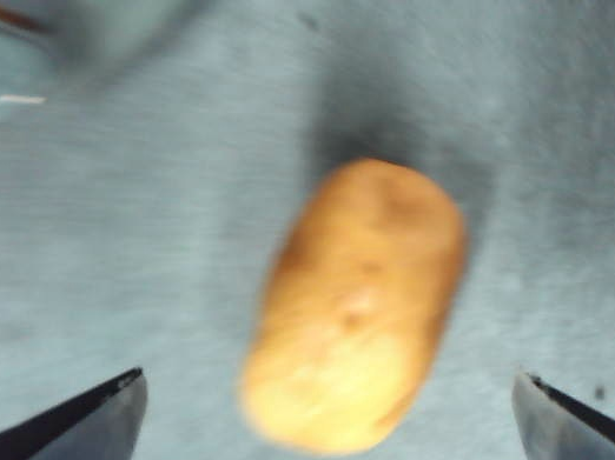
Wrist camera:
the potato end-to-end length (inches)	4
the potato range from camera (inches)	6
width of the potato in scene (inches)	2
